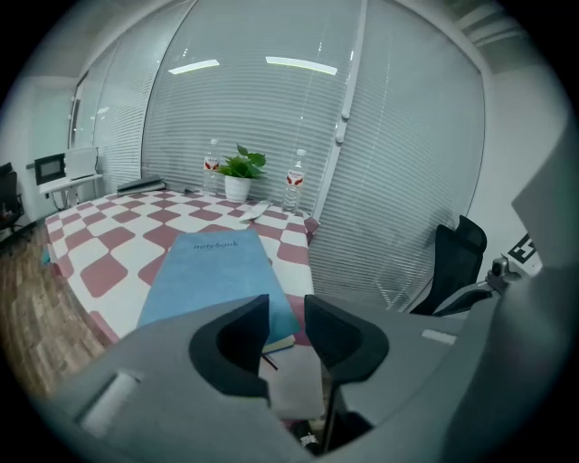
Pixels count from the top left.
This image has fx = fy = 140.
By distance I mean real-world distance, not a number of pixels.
Q1. Length of the straight line joining point [406, 240] and point [297, 179]? A rough figure will do.
A1. They're about 73 centimetres apart.

Q2. dist point [205, 261] to point [324, 231]? A rough figure will do.
A2. Around 56 centimetres, point to point.

Q3. From the camera's point of view, is point [184, 290] or the notebook at [216, 272] farther away?
A3. That's the notebook at [216, 272].

